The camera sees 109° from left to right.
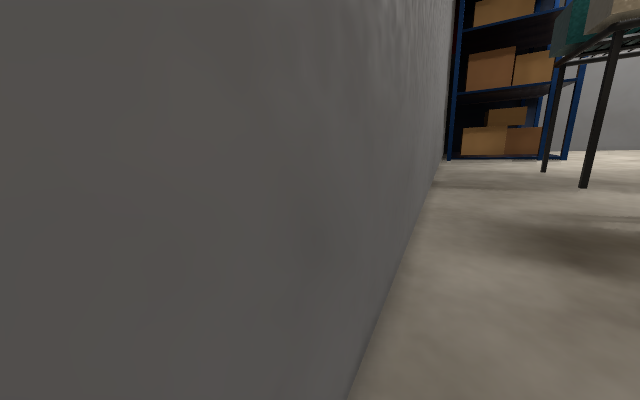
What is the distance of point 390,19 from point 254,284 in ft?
1.405

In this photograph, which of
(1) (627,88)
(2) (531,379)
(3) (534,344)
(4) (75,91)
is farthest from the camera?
(1) (627,88)

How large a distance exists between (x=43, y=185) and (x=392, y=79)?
446mm

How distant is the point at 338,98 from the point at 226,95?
0.438 feet

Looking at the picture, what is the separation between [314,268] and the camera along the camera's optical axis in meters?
0.204

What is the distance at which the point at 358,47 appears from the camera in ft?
0.835

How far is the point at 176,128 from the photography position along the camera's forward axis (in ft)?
0.303

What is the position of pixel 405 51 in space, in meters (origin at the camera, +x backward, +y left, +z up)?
(-0.485, -0.179, 0.312)

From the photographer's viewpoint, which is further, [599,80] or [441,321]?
[599,80]

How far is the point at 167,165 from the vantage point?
0.090m

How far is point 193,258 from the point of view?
103mm

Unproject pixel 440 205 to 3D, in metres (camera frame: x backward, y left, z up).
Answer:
(-1.170, -0.610, -0.028)

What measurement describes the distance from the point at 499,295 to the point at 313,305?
506 mm

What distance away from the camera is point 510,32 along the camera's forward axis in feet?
9.362

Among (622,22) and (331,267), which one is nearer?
(331,267)

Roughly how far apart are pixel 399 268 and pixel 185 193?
0.622 meters

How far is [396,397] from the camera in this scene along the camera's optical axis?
12.39 inches

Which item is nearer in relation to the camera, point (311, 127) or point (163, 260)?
point (163, 260)

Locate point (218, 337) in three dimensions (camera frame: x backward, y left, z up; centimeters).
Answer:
(-11.8, 5.2, -7.0)

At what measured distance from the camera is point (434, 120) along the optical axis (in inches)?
57.56

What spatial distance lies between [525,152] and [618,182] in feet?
6.079

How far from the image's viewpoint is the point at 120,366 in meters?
0.082

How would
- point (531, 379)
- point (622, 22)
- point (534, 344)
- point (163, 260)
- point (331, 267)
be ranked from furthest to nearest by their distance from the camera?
point (622, 22) > point (534, 344) > point (531, 379) > point (331, 267) > point (163, 260)
